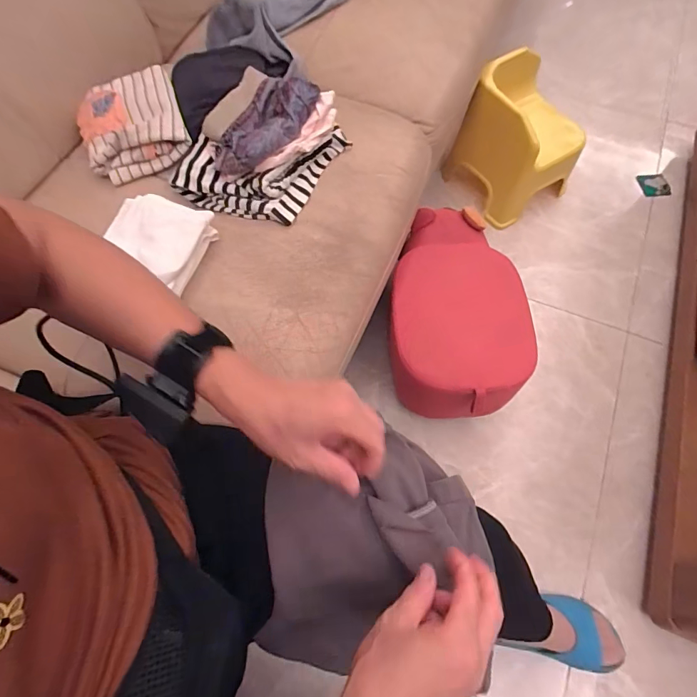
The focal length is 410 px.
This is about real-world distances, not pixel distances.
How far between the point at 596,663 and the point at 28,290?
34.96 inches

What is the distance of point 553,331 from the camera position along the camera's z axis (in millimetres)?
938

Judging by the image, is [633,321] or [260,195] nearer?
[260,195]

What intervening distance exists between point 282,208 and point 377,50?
625mm

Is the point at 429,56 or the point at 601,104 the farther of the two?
the point at 601,104

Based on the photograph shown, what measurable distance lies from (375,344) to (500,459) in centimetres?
34.7

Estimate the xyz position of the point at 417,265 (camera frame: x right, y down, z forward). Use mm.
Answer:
(128, -152, 751)

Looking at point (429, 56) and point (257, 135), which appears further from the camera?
point (429, 56)

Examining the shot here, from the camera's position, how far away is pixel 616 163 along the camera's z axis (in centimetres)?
117.0

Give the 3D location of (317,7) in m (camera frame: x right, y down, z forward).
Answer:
(-0.065, -0.723, 0.865)

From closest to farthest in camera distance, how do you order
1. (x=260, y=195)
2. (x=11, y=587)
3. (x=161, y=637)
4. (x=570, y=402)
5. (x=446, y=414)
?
(x=11, y=587), (x=161, y=637), (x=260, y=195), (x=446, y=414), (x=570, y=402)

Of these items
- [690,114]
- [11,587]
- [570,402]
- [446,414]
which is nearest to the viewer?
[11,587]

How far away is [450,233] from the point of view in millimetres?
784

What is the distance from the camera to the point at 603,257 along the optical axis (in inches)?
39.96

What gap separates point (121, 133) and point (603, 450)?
1003 millimetres

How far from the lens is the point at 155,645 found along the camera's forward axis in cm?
28.5

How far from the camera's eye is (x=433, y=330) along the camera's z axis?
682mm

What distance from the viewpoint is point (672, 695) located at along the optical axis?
63.7 cm

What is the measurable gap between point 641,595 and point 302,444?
2.529 feet

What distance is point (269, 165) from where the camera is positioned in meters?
0.556

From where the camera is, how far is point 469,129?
103.2 cm

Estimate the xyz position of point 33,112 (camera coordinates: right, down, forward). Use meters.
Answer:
(-0.412, -0.309, 0.533)

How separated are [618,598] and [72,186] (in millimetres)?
1111
